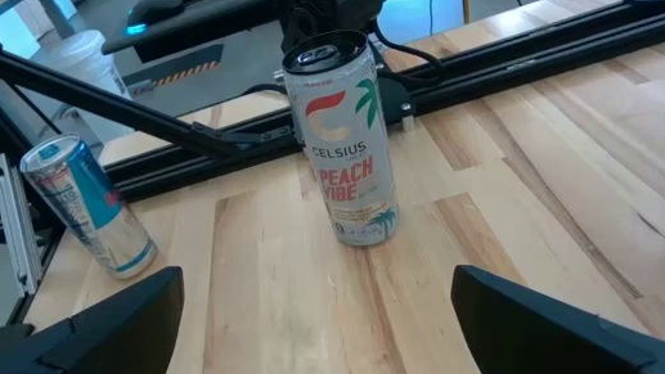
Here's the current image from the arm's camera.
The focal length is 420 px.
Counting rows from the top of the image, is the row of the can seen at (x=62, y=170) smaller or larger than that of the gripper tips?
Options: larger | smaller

smaller

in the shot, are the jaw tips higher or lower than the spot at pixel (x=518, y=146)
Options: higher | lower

lower

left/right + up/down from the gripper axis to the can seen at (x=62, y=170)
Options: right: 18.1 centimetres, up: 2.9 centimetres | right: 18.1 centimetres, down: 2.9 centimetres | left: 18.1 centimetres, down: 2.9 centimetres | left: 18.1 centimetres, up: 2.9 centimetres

left: 18.1 centimetres, down: 2.9 centimetres

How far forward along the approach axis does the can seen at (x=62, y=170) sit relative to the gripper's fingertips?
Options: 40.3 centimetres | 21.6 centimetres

21.6 centimetres

